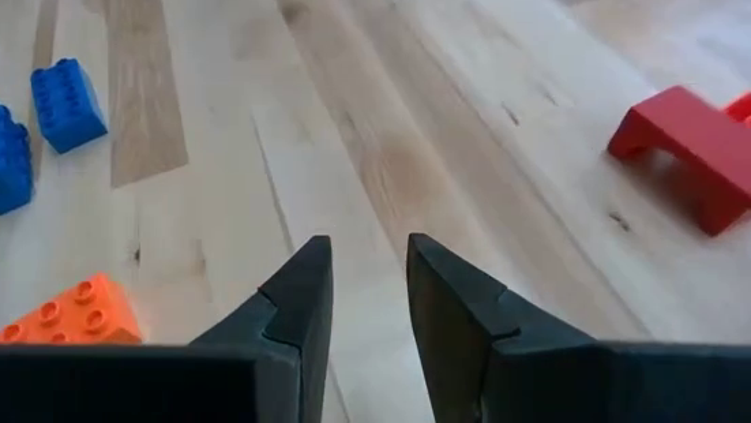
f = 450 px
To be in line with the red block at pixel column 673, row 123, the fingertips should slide 14 centimetres to the right.
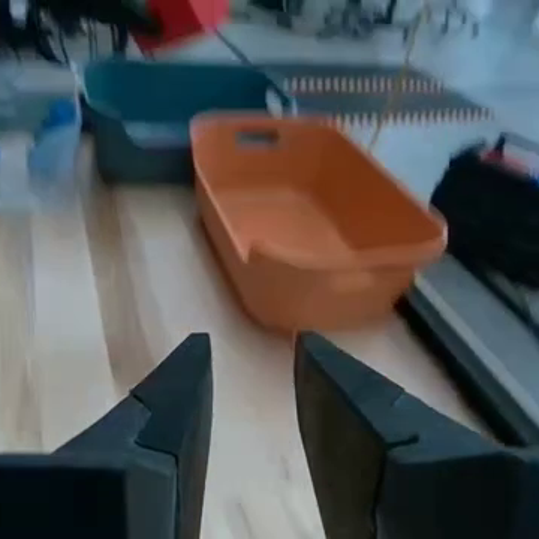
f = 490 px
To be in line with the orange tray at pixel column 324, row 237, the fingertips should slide 10 centimetres to the right.
